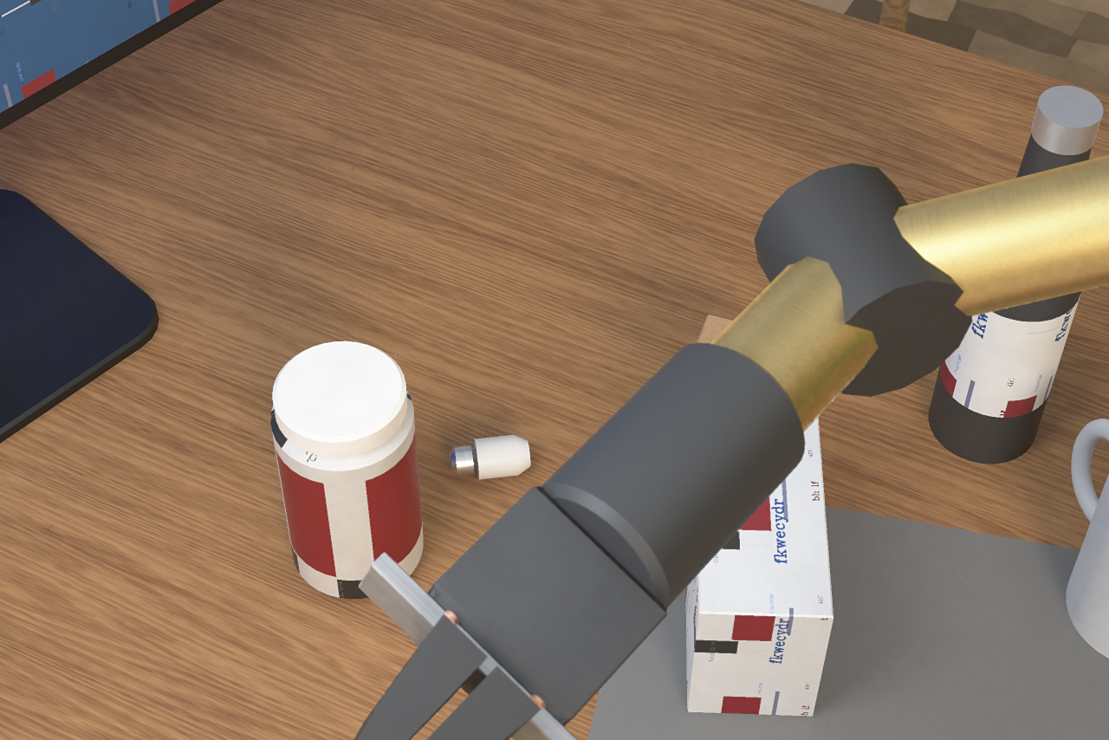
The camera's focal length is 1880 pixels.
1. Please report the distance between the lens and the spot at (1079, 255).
I'd say 601 mm.
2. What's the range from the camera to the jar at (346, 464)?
884 mm.
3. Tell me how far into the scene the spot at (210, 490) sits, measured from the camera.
It's about 1017 mm away.
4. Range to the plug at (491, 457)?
Approximately 1007 mm.
